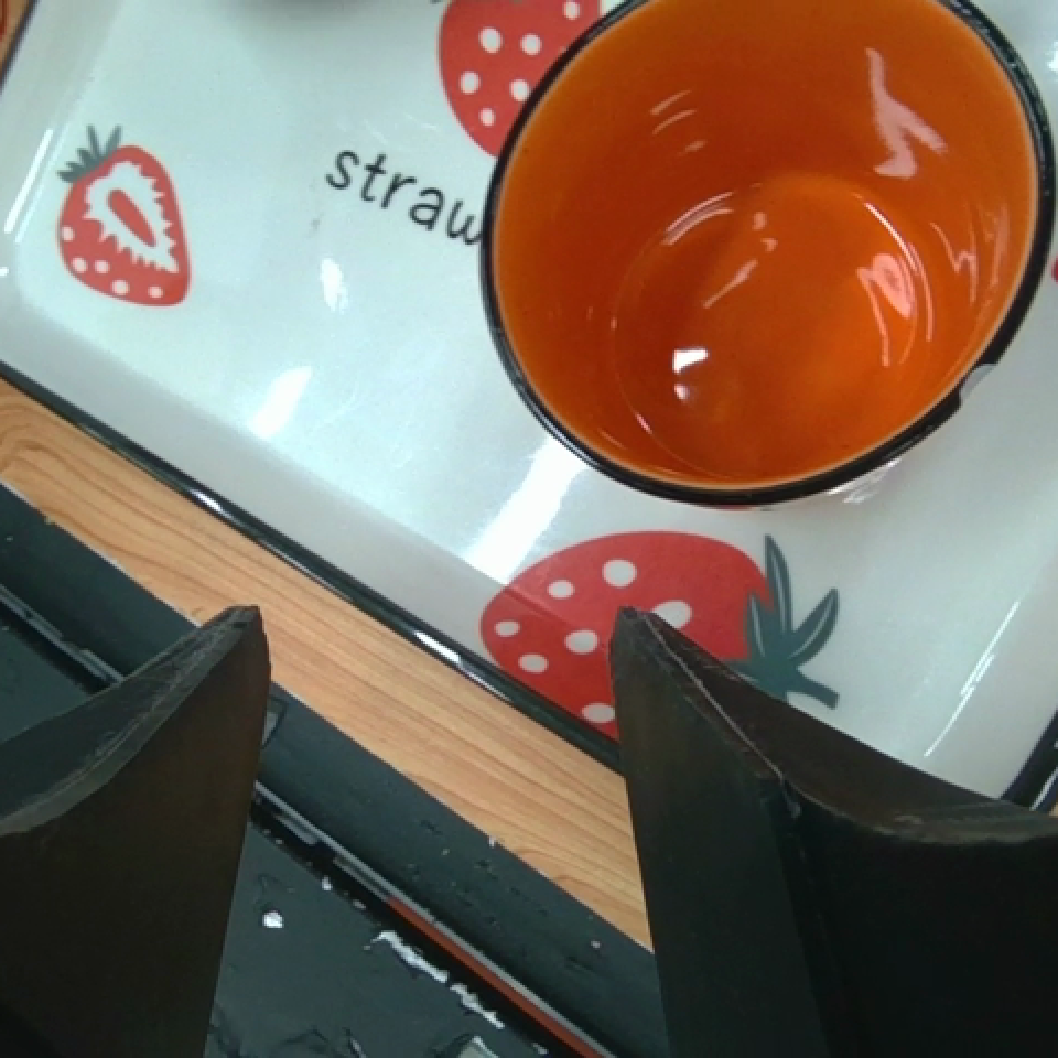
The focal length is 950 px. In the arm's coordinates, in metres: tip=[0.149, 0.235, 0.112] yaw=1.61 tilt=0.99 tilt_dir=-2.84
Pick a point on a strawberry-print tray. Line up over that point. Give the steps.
Strawberry-print tray: pixel (214, 221)
Going straight down, the gripper lands at: (587, 612)
Offset right in the picture ≈ -0.113 m
Offset up in the picture ≈ 0.119 m
Picture right, in the arm's axes = (cos(yaw), sin(yaw)) = (cos(1.61), sin(1.61)) = (-0.039, 0.999)
Picture up, in the arm's axes = (-sin(yaw), cos(yaw)) = (-0.999, -0.039)
Move = offset right × picture right + offset up × picture up = -0.113 × (-0.039, 0.999) + 0.119 × (-0.999, -0.039) = (-0.114, -0.118) m
New position = tip + move = (0.149, 0.235) + (-0.114, -0.118) = (0.035, 0.117) m
Distance to move = √((-0.114)² + (-0.118)²) = 0.164 m
Lined up before the move (within 0.02 m)? 0.164 ≥ 0.02, so no
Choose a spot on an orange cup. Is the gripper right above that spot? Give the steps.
Orange cup: pixel (768, 232)
Going straight down, the gripper lands at: (587, 612)
Offset right in the picture ≈ 0.048 m
Offset up in the picture ≈ 0.090 m
Picture right, in the arm's axes = (cos(yaw), sin(yaw)) = (cos(1.61), sin(1.61)) = (-0.039, 0.999)
Picture up, in the arm's axes = (-sin(yaw), cos(yaw)) = (-0.999, -0.039)
Move = offset right × picture right + offset up × picture up = 0.048 × (-0.039, 0.999) + 0.090 × (-0.999, -0.039) = (-0.092, 0.044) m
New position = tip + move = (0.149, 0.235) + (-0.092, 0.044) = (0.057, 0.279) m
Distance to move = √((-0.092)² + 0.044²) = 0.102 m
Lined up (within 0.02 m)? 0.102 ≥ 0.02, so no
